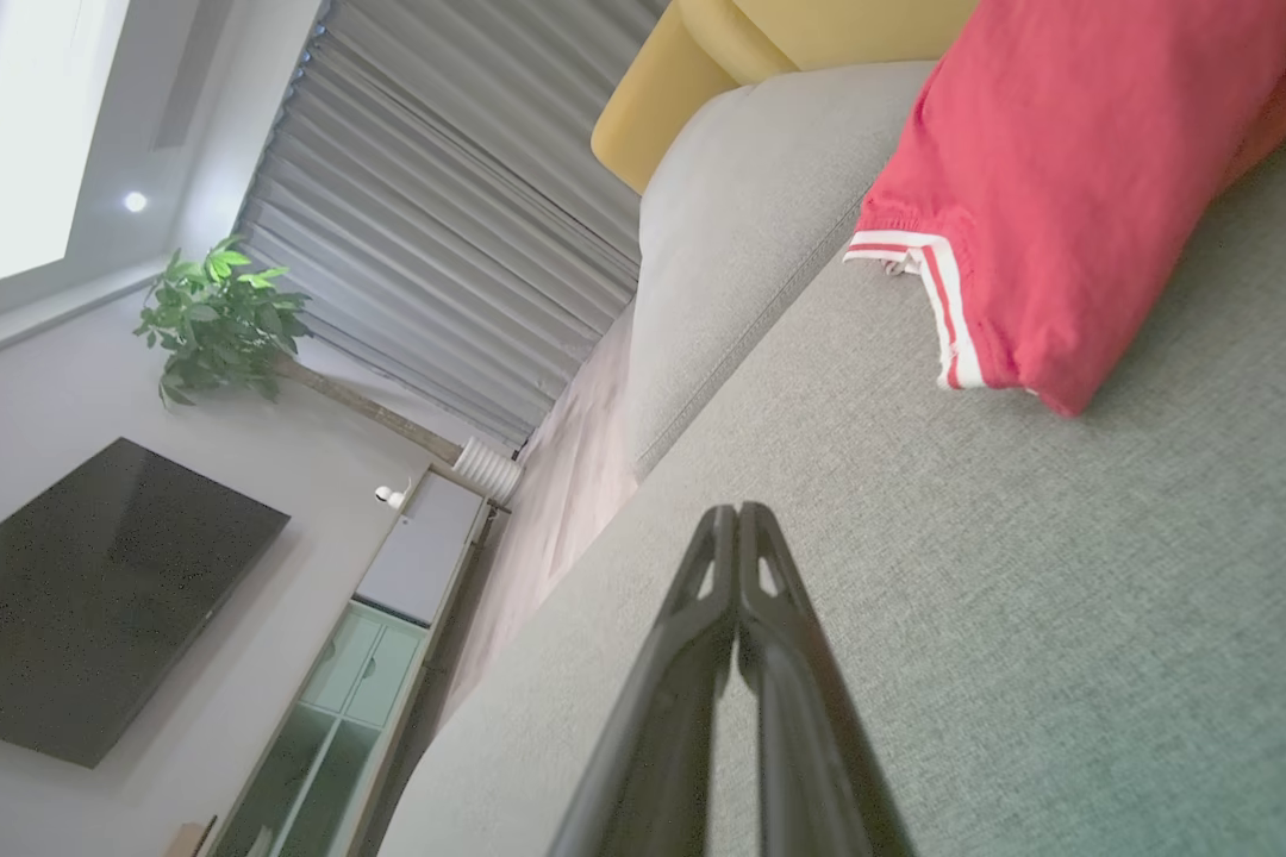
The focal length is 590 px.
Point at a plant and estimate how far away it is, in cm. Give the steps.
Pixel: (219, 317)
Endpoints: (217, 245), (224, 384)
Apparent span = √((224 − 217)² + (384 − 245)²) = 139 px
Real span ≈ 67.4 cm
Distance = focal length × real span ÷ apparent span = 590 × 67.4 ÷ 139 = 286.1 cm
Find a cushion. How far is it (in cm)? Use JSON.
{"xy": [796, 174], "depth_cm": 61.7}
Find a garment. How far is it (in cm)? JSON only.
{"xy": [1103, 108], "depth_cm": 15.5}
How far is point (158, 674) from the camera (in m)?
1.89
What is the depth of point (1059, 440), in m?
0.17
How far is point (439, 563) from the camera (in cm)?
261.4
